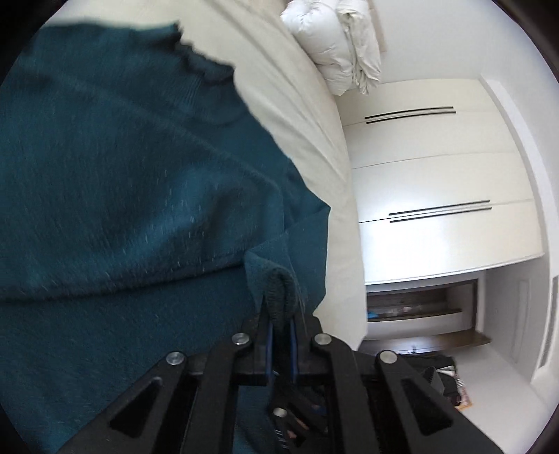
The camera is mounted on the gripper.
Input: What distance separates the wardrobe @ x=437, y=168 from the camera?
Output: 126.1 cm.
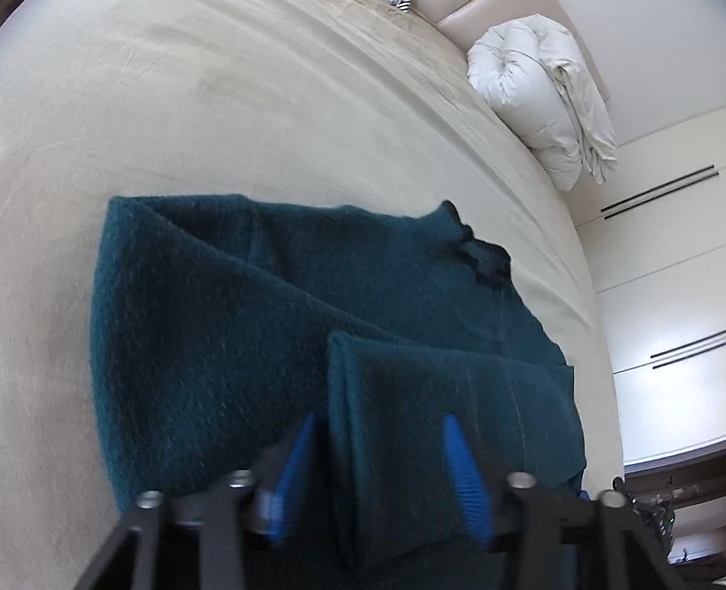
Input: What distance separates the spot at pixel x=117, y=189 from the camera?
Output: 10.2 cm.
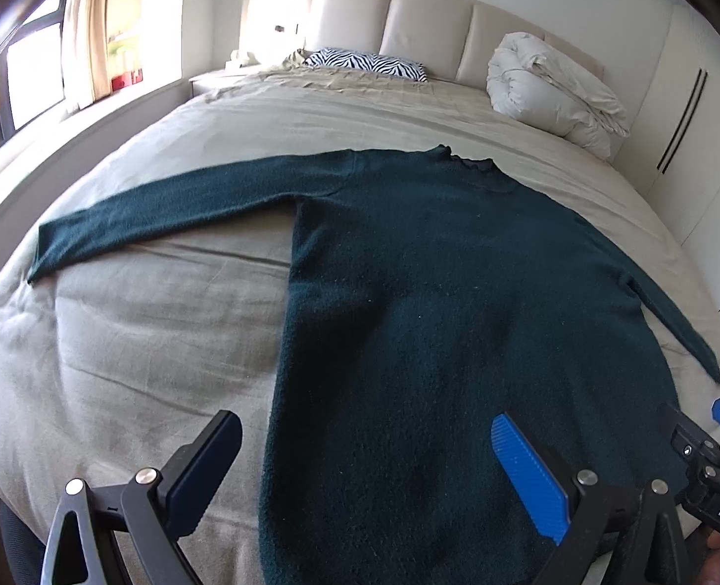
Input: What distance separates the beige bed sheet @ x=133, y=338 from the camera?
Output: 18.2 cm.
